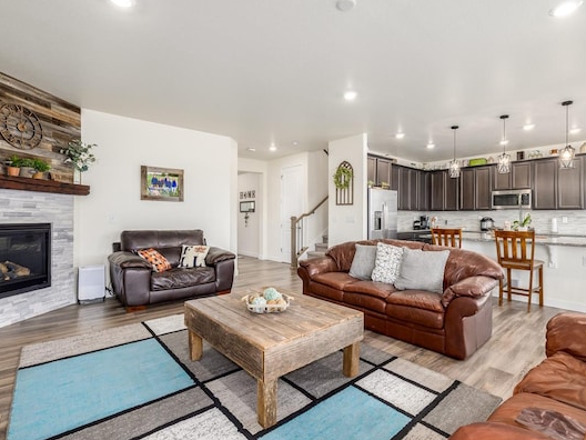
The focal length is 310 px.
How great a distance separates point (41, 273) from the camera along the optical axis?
4128mm

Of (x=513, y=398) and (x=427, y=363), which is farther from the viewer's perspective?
(x=427, y=363)

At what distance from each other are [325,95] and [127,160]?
3.28 metres

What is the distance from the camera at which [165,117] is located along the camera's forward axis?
4.95 metres

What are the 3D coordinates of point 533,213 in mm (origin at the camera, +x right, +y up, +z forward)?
(5102, 130, 6236)

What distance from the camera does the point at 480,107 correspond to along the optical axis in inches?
158

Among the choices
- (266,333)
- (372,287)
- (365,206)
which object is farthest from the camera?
(365,206)

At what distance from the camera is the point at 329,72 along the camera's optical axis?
10.5 ft

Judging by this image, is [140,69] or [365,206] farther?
[365,206]

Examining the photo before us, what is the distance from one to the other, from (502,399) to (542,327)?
1.83 meters

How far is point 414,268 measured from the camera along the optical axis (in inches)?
125

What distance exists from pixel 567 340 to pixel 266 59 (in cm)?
312

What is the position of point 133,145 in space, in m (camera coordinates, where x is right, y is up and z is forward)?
(-2.48, 1.18, 5.12)

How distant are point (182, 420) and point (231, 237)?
462 centimetres

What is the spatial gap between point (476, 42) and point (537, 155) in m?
4.87

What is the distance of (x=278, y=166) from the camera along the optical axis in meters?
8.18

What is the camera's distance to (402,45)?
8.61ft

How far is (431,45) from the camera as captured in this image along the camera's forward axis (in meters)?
2.60

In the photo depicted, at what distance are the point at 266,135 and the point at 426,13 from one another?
3.89 m

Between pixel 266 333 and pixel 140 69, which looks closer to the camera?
pixel 266 333

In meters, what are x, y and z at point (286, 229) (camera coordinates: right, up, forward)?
(-0.12, -0.24, 7.98)

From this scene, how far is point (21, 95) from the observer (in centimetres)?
387

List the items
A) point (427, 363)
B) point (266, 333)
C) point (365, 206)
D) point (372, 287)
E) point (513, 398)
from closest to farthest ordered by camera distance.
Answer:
point (513, 398) < point (266, 333) < point (427, 363) < point (372, 287) < point (365, 206)
